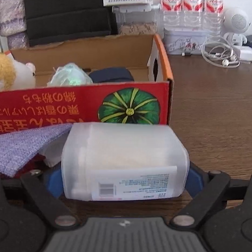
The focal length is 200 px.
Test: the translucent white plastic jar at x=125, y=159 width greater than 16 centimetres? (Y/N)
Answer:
N
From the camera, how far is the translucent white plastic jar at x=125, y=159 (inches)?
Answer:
4.4 inches
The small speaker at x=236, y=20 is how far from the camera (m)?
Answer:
0.468 metres
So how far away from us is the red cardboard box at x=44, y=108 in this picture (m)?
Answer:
0.196 metres
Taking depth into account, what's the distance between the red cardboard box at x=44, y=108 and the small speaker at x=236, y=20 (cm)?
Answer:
55.1 centimetres
